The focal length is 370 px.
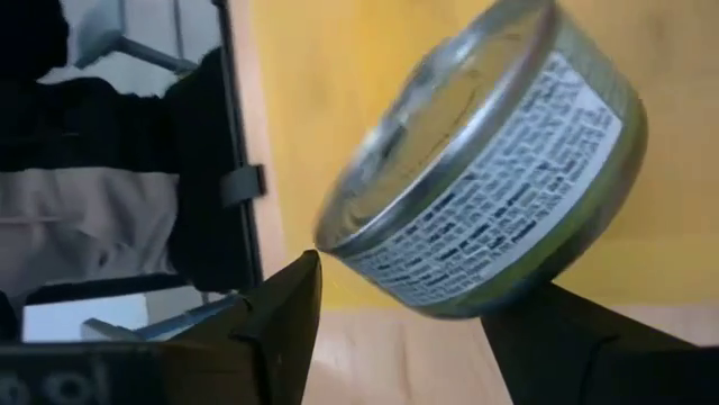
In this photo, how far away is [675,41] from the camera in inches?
4.96

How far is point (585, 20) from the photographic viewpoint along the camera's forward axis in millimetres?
142

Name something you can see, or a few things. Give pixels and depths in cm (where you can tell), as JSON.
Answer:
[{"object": "silver can", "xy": [483, 158], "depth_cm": 5.8}, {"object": "lid", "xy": [336, 230]}]

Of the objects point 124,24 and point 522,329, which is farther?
point 124,24

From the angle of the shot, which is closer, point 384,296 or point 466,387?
point 466,387

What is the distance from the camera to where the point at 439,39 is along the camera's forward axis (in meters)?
0.183

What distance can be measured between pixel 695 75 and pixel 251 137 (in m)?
0.263

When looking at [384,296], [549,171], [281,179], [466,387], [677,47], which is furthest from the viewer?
[281,179]

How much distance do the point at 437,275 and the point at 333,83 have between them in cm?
18.8

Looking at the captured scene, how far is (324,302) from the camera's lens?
24.9 centimetres

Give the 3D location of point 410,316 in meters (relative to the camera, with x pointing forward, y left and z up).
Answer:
(0.206, -0.028, -0.065)

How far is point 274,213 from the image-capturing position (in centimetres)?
27.7

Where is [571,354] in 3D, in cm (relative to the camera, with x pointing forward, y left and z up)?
(6.2, -3.7, -2.6)

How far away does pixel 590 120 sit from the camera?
0.061 metres

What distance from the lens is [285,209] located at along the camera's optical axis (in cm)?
26.9

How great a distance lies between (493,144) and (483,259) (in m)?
0.021

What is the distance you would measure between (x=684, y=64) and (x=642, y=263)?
73 mm

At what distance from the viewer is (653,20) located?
129 millimetres
